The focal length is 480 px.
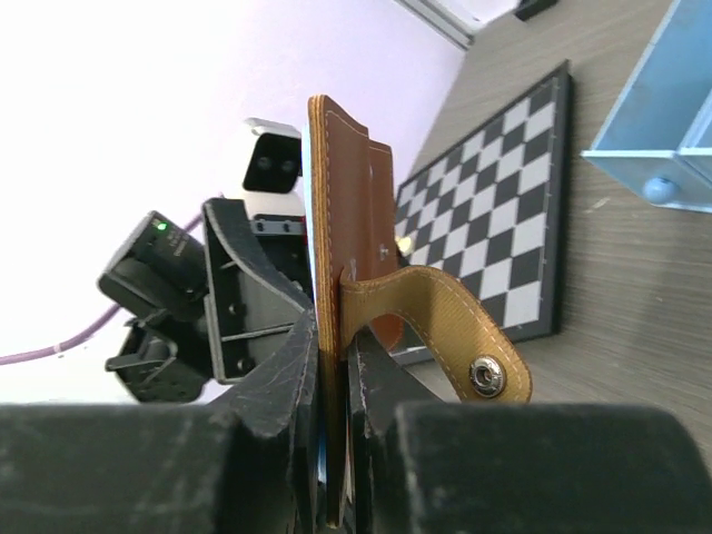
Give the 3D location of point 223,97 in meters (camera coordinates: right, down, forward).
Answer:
(-0.216, -0.276, 0.775)

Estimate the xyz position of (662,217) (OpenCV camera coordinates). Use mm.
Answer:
(224, -36, 354)

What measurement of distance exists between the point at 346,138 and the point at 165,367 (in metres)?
0.290

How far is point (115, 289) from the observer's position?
33.5 cm

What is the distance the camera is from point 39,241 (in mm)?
714

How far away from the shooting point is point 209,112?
2.530 feet

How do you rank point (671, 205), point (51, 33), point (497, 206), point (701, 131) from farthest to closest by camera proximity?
point (51, 33) → point (497, 206) → point (671, 205) → point (701, 131)

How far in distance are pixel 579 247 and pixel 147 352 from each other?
365 millimetres

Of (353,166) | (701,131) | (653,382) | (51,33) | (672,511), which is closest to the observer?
(672,511)

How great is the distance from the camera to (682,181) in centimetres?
30.1

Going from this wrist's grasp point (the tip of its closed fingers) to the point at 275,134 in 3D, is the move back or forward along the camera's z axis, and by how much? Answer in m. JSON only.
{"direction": "forward", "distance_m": 0.155}

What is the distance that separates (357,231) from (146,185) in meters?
0.706

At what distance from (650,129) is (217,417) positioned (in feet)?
1.300

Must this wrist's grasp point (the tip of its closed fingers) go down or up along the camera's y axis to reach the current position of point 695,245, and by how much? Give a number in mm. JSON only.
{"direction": "up", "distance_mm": 32}

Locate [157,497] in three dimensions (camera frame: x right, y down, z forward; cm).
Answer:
(-1.3, 1.5, 3.0)

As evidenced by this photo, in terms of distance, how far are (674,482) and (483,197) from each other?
52.9cm

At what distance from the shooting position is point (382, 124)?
2.856 ft

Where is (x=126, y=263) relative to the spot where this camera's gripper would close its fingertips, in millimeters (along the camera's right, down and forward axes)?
(-146, -20, 165)

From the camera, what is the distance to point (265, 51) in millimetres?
786

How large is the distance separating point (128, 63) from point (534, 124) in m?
0.596

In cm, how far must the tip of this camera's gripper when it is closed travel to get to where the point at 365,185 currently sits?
4.4

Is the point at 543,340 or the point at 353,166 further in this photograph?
the point at 543,340

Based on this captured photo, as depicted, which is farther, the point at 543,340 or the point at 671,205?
the point at 543,340

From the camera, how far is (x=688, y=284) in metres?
0.315

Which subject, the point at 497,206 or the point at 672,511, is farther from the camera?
the point at 497,206

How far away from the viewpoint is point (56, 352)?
0.406 metres

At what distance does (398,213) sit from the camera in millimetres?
724
